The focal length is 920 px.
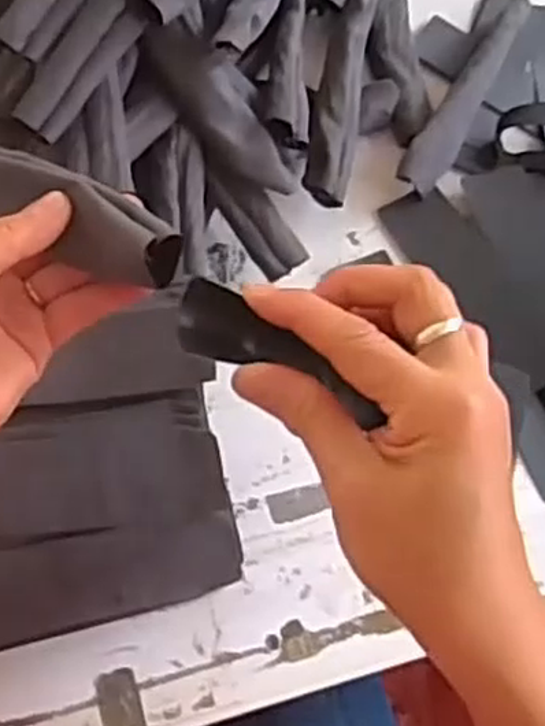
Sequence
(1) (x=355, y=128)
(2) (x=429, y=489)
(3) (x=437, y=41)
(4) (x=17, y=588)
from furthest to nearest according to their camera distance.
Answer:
(3) (x=437, y=41) → (1) (x=355, y=128) → (4) (x=17, y=588) → (2) (x=429, y=489)

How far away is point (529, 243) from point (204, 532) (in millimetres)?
300

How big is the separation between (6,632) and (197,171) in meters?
0.28

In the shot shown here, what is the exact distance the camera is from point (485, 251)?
24.97 inches

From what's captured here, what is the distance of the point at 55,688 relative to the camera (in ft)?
1.67

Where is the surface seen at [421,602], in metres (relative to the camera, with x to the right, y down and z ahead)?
(0.048, 0.078, 0.334)

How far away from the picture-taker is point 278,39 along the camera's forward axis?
0.60m

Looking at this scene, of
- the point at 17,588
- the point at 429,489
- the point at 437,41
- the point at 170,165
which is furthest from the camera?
the point at 437,41

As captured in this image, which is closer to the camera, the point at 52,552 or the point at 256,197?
the point at 52,552

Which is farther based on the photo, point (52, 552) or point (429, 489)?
point (52, 552)

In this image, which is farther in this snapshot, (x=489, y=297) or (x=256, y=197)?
(x=489, y=297)

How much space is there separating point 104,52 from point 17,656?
0.34m

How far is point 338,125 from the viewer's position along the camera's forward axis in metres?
0.60

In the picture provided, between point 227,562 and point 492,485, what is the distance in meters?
0.20

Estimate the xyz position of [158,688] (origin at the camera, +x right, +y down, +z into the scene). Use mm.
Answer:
(-63, 171, 518)

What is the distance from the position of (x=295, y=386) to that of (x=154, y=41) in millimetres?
308

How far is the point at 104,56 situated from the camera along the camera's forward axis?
523 mm

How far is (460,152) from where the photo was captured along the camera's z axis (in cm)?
65.3

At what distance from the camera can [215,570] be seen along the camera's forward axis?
1.609ft

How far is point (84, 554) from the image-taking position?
1.558 feet

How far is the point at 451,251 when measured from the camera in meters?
0.64

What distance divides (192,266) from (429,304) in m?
0.23

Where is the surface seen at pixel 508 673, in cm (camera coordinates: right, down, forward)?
(7.4, 9.8, 33.0)
